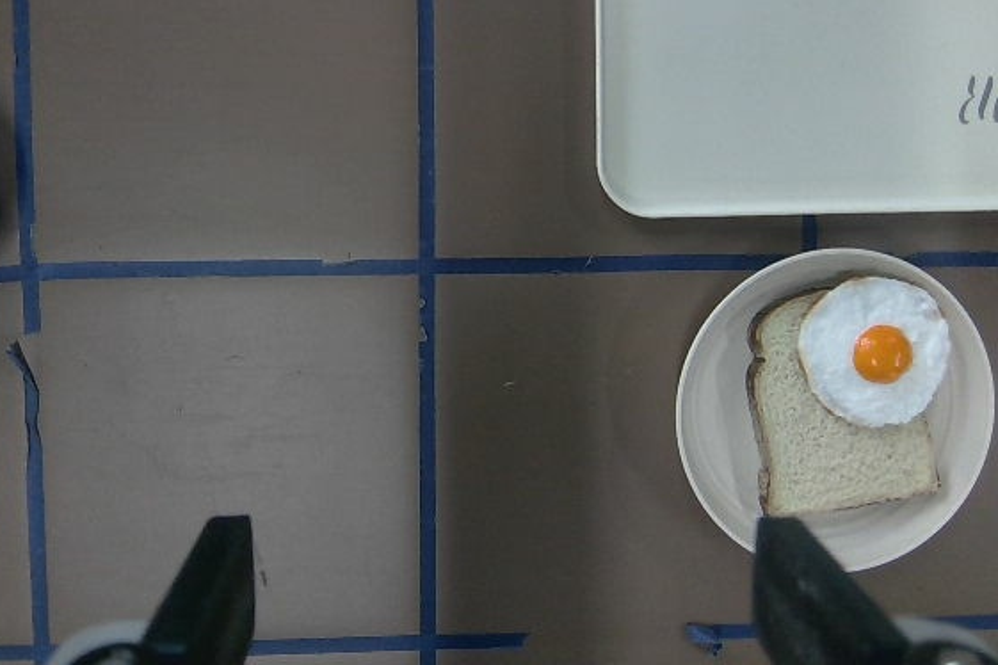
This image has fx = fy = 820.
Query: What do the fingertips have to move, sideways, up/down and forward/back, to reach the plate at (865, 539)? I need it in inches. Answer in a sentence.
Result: It needs 9.9 inches right, 6.5 inches down and 13.1 inches forward.
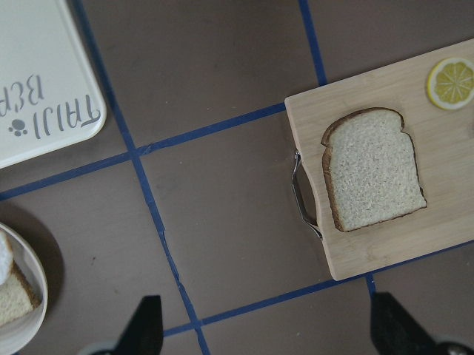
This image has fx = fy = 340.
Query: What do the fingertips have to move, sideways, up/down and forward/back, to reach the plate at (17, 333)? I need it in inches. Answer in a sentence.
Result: It needs 11.5 inches left, 6.7 inches down and 10.0 inches forward.
